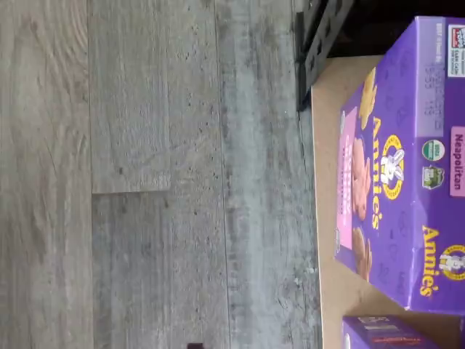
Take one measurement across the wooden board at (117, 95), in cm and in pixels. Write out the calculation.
Real span ≈ 8.5 cm
Edge pixels: (90, 96), (167, 95)
Span in the image = sqrt((167 - 90)^2 + (96 - 95)^2) = 77 px
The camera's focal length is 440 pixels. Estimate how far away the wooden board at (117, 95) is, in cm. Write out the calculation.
Depth = focal length * real span / span in the image = 440 * 8.5 / 77 = 48.6 cm
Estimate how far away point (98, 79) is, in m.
0.488
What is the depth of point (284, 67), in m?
0.486
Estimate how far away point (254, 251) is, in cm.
47.0
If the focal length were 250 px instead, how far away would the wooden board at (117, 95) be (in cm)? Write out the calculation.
Depth = focal length * real span / span in the image = 250 * 8.5 / 77 = 27.6 cm
